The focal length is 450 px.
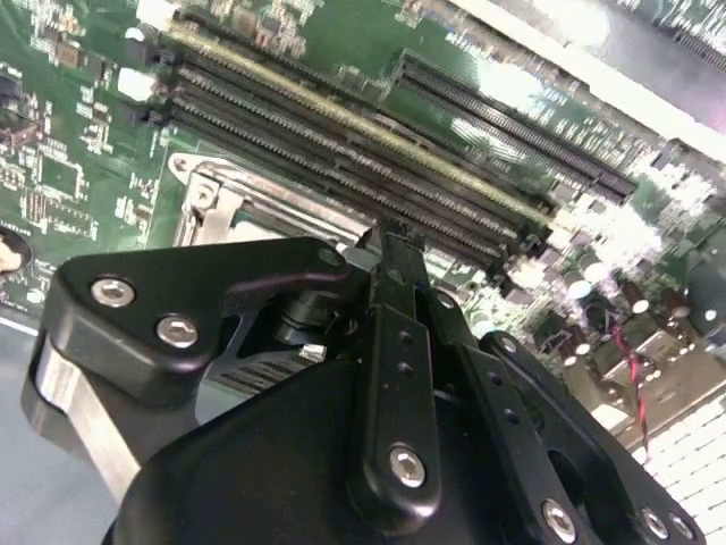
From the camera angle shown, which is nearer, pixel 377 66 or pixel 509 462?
pixel 509 462

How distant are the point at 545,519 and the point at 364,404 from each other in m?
0.03

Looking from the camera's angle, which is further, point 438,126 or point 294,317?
point 438,126

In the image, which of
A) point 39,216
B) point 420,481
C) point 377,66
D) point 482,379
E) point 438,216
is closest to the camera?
point 420,481

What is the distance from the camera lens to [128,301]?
0.228ft

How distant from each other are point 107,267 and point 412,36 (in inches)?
4.45

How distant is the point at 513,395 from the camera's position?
8.9 cm

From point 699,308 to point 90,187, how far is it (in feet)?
0.81

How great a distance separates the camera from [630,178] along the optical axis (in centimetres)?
15.7

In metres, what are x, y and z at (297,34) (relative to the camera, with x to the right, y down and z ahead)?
(-0.020, -0.075, 0.142)

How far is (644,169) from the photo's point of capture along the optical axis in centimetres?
15.5

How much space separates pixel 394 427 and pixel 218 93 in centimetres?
13.0

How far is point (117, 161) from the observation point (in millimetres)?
173

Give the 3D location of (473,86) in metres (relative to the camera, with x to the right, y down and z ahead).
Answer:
(0.036, -0.059, 0.144)

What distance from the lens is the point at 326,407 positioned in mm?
75

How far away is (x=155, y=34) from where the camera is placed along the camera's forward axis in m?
0.14

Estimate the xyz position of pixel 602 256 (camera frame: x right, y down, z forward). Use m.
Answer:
(0.095, -0.006, 0.175)

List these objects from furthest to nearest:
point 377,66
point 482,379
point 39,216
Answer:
point 39,216
point 377,66
point 482,379

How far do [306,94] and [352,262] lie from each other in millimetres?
65

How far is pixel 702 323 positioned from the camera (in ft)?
0.57

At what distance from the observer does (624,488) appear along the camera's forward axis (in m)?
0.08
